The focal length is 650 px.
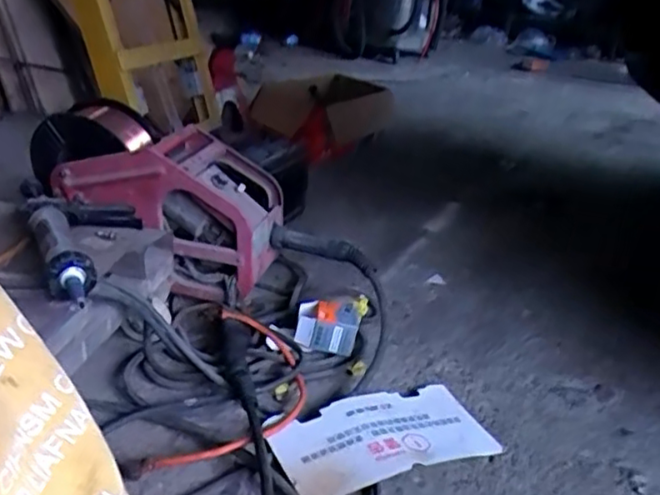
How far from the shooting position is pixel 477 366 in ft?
4.31

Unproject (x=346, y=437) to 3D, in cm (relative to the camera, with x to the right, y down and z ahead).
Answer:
(2.5, 29.5, 100.7)

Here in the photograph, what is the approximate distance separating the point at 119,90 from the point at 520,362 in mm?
1164

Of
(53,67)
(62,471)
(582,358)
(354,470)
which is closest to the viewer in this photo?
(62,471)

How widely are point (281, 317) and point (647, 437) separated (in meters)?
0.71

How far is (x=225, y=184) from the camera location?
50.44 inches

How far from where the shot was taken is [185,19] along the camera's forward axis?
72.81 inches

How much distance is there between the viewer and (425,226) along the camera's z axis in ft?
6.80

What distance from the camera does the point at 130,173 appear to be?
127.0 centimetres

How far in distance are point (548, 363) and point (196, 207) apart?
0.77m

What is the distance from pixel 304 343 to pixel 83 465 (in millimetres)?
1006

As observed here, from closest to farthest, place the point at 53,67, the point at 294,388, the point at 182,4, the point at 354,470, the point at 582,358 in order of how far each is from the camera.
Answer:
the point at 354,470 < the point at 294,388 < the point at 582,358 < the point at 182,4 < the point at 53,67

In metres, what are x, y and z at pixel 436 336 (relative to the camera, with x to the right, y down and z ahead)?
(0.231, 0.193, 1.408)

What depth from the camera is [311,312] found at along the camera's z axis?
49.22 inches

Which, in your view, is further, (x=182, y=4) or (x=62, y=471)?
(x=182, y=4)

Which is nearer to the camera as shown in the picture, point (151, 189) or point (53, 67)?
point (151, 189)

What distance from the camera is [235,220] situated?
1.23 metres

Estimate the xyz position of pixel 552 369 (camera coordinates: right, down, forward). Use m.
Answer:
(0.441, 0.241, 1.280)

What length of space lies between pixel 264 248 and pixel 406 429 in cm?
51.4

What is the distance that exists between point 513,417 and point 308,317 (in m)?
0.41

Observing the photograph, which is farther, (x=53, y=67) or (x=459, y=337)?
(x=53, y=67)

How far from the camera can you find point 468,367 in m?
1.30

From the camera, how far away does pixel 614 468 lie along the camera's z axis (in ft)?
3.40
